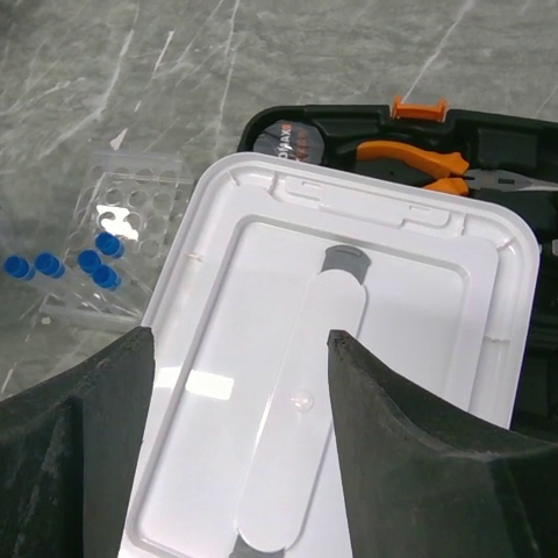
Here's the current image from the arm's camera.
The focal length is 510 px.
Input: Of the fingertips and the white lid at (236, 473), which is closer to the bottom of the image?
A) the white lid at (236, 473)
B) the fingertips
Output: A
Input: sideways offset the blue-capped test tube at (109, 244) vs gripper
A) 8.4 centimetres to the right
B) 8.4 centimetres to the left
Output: B
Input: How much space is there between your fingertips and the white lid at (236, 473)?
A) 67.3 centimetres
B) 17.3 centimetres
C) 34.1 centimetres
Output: B
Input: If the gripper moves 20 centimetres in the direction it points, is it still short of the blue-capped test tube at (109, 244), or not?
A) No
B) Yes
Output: A
